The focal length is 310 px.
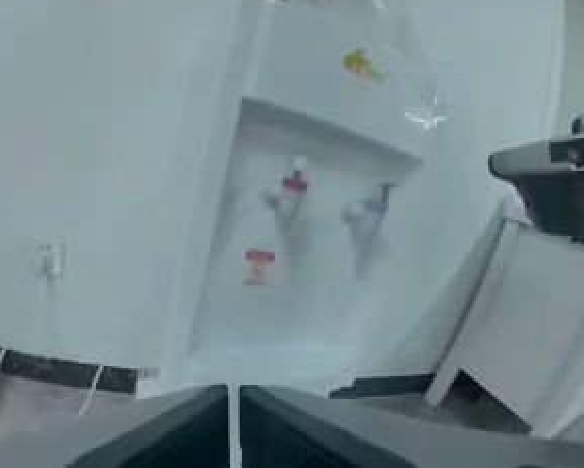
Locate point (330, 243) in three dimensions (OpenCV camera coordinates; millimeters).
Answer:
(48, 11, 379)

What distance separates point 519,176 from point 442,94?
597 mm

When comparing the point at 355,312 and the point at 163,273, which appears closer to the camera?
the point at 355,312

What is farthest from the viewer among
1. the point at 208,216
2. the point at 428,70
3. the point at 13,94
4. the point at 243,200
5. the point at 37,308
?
the point at 428,70

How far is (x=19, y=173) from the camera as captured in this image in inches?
18.64

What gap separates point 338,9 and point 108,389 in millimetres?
1111

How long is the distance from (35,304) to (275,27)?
750mm

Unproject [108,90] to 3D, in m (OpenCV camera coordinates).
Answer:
(-0.344, -0.281, 0.493)

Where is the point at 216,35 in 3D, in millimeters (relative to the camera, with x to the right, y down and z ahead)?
(-137, -393, 529)

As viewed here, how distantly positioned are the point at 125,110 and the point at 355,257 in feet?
1.629

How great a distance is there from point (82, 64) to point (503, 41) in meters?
1.149

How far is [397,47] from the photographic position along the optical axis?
26.79 inches

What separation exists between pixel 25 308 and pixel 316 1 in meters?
0.974

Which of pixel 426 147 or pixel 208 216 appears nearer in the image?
pixel 208 216

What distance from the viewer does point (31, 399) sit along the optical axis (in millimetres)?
559

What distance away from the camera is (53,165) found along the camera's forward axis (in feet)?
1.626

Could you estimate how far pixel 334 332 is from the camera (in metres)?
0.426

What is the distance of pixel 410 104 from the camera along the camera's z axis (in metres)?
0.335

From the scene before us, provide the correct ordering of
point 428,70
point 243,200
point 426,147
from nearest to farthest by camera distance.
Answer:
1. point 243,200
2. point 426,147
3. point 428,70

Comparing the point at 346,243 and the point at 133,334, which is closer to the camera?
the point at 346,243

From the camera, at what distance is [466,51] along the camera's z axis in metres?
0.754

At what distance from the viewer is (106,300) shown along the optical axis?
24.13 inches

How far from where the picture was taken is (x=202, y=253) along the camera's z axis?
0.284 m
